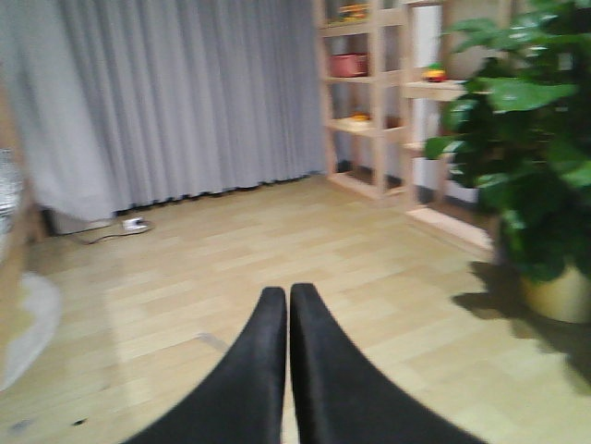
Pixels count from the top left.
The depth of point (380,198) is 289.0 centimetres.
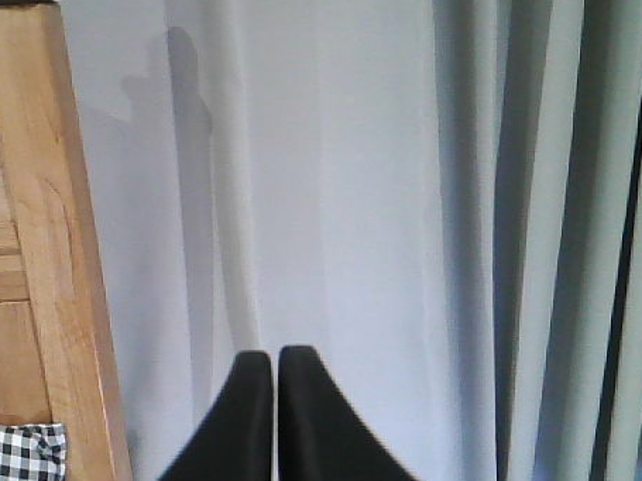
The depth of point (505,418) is 101.7 centimetres.
